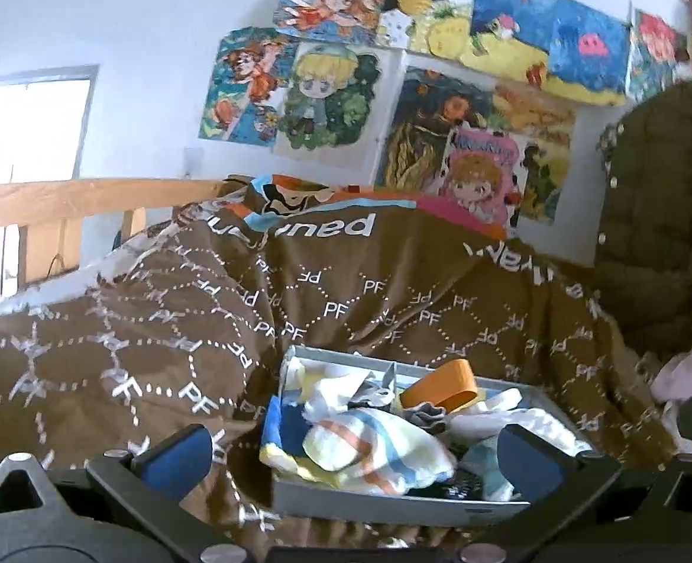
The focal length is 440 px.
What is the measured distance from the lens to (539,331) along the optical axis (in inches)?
26.80

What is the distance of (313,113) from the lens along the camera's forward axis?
3.985 feet

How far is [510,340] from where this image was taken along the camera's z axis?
668 mm

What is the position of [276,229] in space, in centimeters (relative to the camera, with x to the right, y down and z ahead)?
(-13.3, -10.0, 84.4)

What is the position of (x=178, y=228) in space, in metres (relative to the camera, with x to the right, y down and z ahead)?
(-0.298, -0.098, 0.753)

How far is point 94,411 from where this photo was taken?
0.855 feet

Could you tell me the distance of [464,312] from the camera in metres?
0.697

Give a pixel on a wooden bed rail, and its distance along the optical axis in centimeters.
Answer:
[24,209], 43.7 centimeters

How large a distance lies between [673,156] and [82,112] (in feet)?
5.779

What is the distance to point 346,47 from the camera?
1168 millimetres

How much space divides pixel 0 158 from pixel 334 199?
153.6cm

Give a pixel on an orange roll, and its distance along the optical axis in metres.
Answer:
(443,390), 0.434 metres

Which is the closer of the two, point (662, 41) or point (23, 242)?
point (23, 242)

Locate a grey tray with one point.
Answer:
(380, 502)

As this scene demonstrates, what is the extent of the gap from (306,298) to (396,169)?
2.223ft

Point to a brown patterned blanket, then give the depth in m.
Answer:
(124, 340), 0.365 m

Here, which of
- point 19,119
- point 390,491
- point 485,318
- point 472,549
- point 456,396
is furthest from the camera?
point 19,119

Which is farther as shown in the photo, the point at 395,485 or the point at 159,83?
the point at 159,83

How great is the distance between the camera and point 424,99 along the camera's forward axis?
3.838 feet

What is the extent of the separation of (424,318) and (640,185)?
62.4cm

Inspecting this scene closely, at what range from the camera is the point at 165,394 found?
32.8 cm
